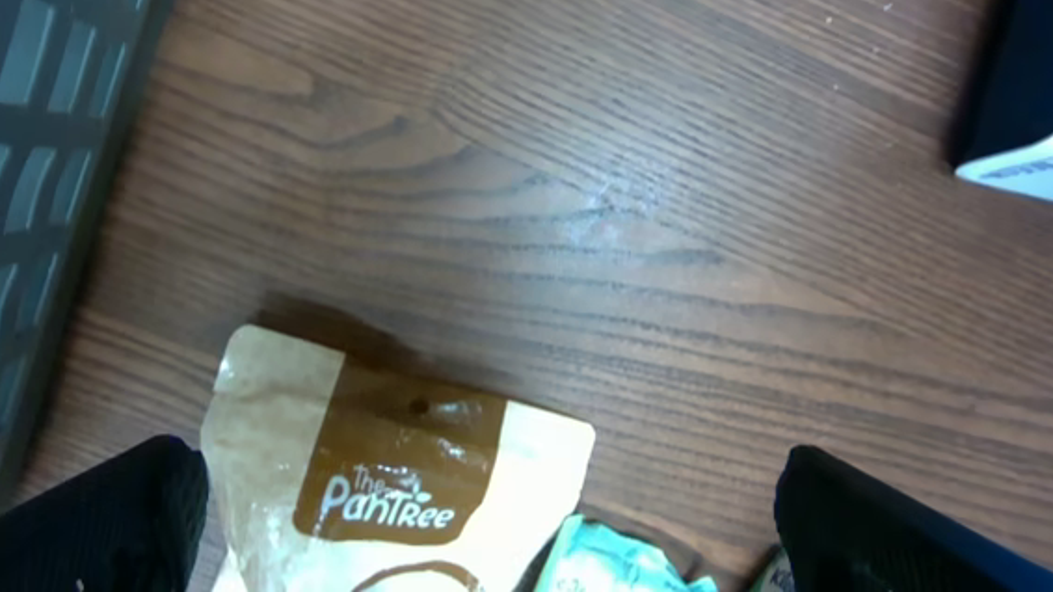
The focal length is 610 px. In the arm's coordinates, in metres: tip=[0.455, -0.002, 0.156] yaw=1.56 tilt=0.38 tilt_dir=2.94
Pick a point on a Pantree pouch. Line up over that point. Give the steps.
Pantree pouch: at (397, 479)
Going straight down, the gripper lands at: (452, 307)
Error right in the picture ≈ -0.021 m
Error up in the picture ≈ -0.060 m
Picture right, in the arm's axes = (cos(yaw), sin(yaw)) = (cos(1.56), sin(1.56)) = (0.011, 1.000)
Picture up, in the arm's axes = (-sin(yaw), cos(yaw)) = (-1.000, 0.011)
Move = error right * picture right + error up * picture up = -0.021 * (0.011, 1.000) + (-0.060) * (-1.000, 0.011) = (0.060, -0.022) m
New position = tip + move = (0.455, -0.002) + (0.060, -0.022) = (0.515, -0.024) m
Distance to move = sqrt(0.060^2 + (-0.022)^2) = 0.064 m
Lined up already (within 0.02 m)? 0.064 >= 0.02, so no
